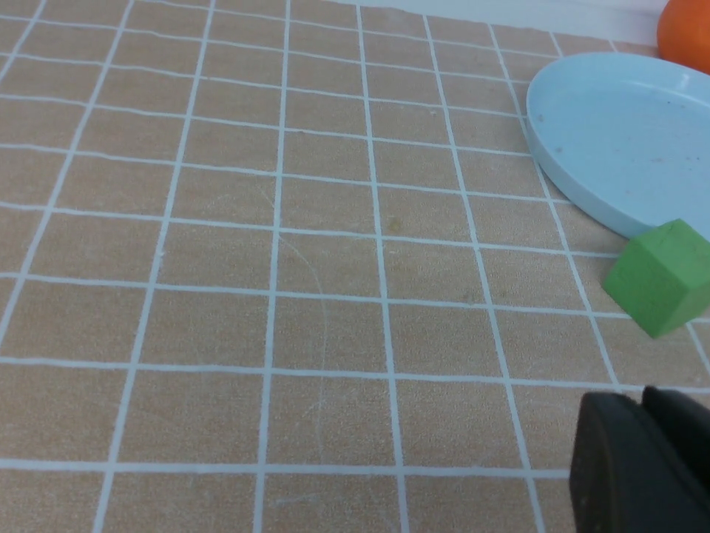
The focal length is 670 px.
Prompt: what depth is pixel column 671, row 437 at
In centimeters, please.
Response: 9.9

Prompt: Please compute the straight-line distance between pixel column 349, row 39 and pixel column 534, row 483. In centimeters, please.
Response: 30.9

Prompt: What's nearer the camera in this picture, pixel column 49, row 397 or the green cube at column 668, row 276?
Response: pixel column 49, row 397

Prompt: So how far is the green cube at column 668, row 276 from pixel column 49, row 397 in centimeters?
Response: 24.4

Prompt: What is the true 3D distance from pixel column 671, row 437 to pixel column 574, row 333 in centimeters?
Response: 19.7

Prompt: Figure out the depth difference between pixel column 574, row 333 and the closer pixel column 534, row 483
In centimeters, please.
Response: 5.3

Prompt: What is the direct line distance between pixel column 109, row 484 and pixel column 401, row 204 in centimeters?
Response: 18.4

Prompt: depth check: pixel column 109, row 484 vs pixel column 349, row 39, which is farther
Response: pixel column 349, row 39

